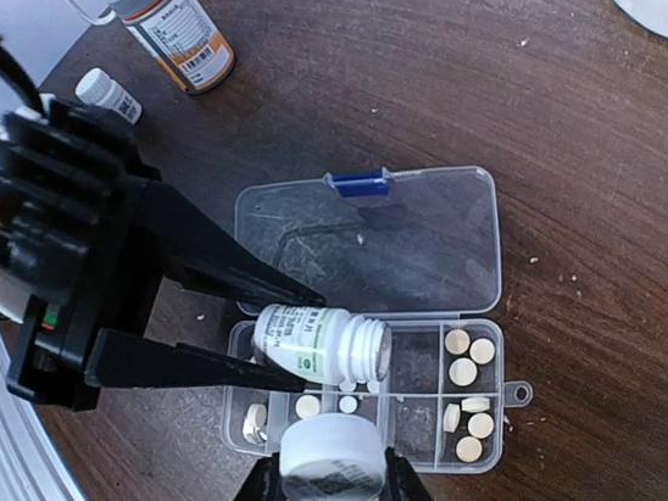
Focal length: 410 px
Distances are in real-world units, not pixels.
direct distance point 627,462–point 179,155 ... 0.330 meters
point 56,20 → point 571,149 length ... 0.691 meters
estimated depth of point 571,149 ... 0.195 meters
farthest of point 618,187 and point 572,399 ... point 618,187
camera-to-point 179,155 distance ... 0.286 meters
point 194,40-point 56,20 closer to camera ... point 194,40
